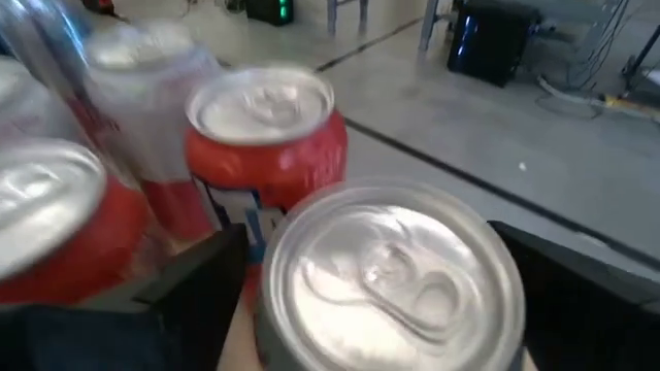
1. Sweeping a sheet leftward across the whole view, which ends up covered last: the red can at (270, 145) or the silver can at (392, 278)?
the red can
2. Should I tell a person facing the camera to turn to their right from the red can at (270, 145) to find the silver can at (392, 278)?
no
